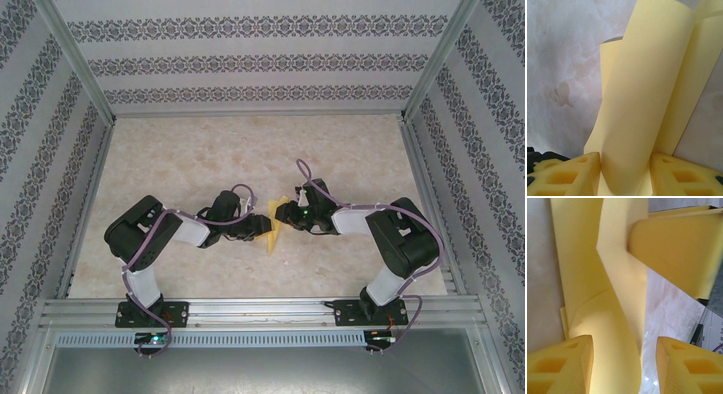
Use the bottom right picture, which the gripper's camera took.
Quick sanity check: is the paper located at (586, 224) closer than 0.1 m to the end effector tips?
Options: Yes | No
Yes
